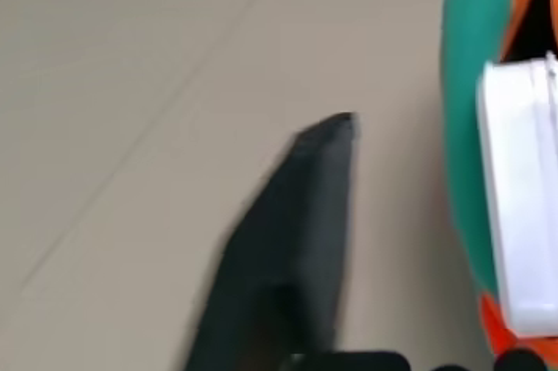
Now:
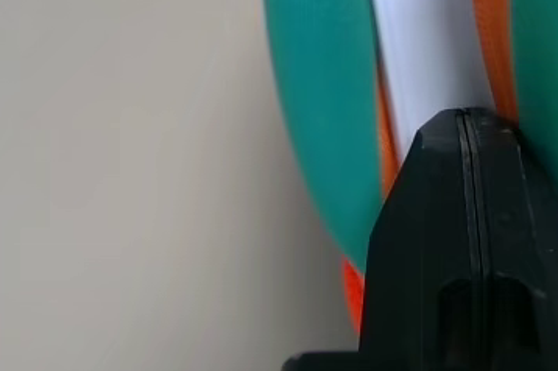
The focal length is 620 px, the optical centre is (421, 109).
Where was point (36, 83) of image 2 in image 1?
[208, 214]
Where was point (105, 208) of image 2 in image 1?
hidden
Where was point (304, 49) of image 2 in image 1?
[461, 176]
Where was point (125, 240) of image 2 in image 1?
hidden
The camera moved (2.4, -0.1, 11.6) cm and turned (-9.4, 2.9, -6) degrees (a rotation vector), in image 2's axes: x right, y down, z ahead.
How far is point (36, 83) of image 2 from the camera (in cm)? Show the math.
In image 1: (208, 214)
Lens distortion: small
Corrected for the turn = (208, 214) rotated by (9.4, -2.9, 6) degrees = (170, 88)
Disparity in x = 170 - 36 = 134 px
Pixels from centre = 170 - 421 = -251 px
Depth = (focal length * move right - pixels from centre * move ahead) / disparity = (620 * 2.4 - (-251) * 11.6) / 134 = (1488 - (-2911.6)) / 134 = 4399.6 / 134 = 32.8 cm
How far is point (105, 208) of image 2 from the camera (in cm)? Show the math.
In image 1: hidden, so can't triangulate
Estimated depth ~ 27.4 cm
